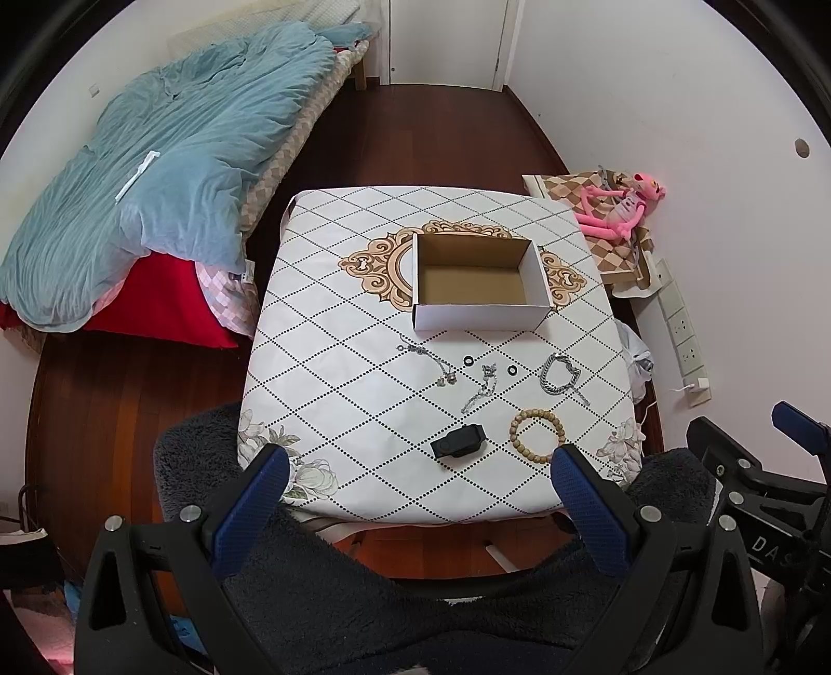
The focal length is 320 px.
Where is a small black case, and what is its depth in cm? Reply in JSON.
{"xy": [460, 443], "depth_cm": 34.3}
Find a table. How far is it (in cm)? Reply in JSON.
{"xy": [338, 395], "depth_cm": 40.0}
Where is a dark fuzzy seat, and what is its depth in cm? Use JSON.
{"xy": [414, 603], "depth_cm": 26.8}
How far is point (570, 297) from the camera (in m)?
0.478
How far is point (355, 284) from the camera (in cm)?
46.9
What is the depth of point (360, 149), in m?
1.347
